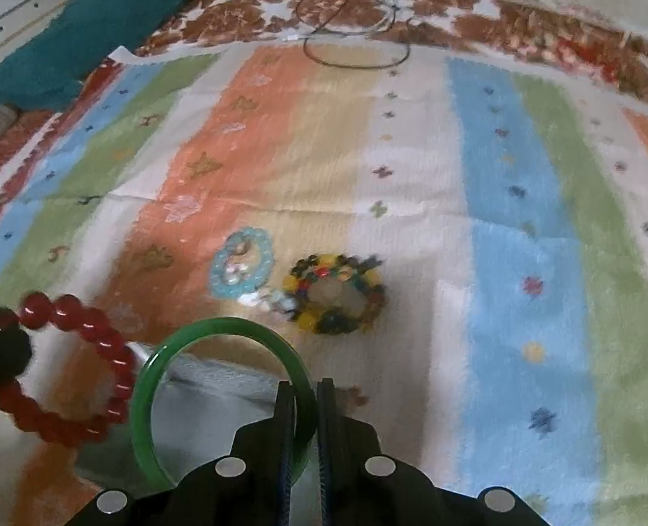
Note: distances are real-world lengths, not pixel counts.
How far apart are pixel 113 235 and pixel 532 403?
0.395 metres

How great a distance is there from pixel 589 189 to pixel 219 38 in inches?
27.38

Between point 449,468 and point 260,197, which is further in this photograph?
point 260,197

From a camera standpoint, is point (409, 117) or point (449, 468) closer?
point (449, 468)

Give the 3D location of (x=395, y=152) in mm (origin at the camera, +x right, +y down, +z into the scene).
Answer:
(76, -118, 392)

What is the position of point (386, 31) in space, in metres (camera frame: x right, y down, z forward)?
(0.119, -0.440, 0.622)

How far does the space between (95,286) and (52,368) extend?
8.6cm

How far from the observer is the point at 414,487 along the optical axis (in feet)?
0.219

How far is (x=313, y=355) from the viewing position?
0.263m

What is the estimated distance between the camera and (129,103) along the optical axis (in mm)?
528

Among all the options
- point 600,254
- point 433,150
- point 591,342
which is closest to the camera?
point 591,342

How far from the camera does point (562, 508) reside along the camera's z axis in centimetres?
17.6

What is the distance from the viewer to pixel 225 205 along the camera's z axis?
358mm

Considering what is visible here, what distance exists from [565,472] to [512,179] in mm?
286

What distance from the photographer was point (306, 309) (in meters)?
0.284

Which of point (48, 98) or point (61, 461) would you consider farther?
point (48, 98)

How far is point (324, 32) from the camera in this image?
62.1 centimetres

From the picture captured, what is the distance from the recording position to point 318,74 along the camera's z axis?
0.510m

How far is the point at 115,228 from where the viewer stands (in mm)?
347

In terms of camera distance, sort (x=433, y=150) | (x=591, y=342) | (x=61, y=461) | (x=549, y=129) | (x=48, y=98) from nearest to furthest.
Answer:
1. (x=61, y=461)
2. (x=591, y=342)
3. (x=433, y=150)
4. (x=549, y=129)
5. (x=48, y=98)

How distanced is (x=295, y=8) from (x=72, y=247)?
26.20 inches

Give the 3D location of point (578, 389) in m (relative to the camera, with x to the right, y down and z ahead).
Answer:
(0.193, 0.089, 0.229)

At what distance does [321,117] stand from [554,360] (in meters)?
0.362
